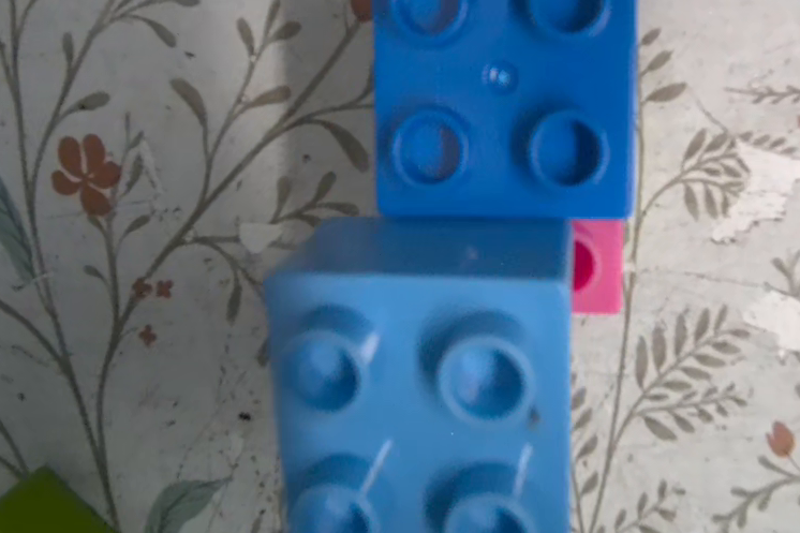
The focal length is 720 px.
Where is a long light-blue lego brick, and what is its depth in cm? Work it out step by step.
Position in the image: (413, 310)
Opposite edges: (287, 517), (567, 517)
Span in pixels = 567 - 287 = 280 px
Real span ~ 2.9 cm
Depth = focal length * real span / span in pixels = 720 * 2.9 / 280 = 7.5 cm
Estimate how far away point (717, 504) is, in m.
0.15
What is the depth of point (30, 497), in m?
0.16
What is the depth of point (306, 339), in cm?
7.1
